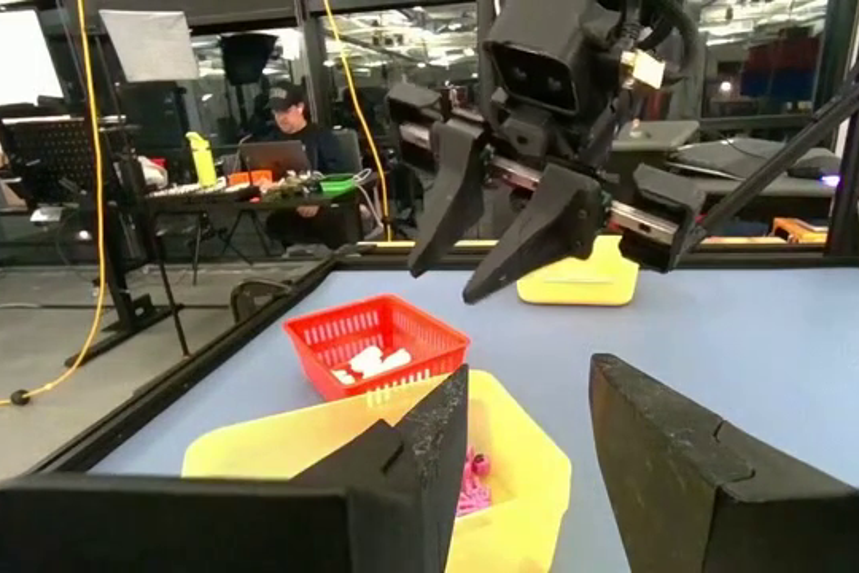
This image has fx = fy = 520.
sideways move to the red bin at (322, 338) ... Left 154 millimeters
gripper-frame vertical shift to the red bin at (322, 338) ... Down 154 millimeters
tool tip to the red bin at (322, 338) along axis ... 352 millimeters
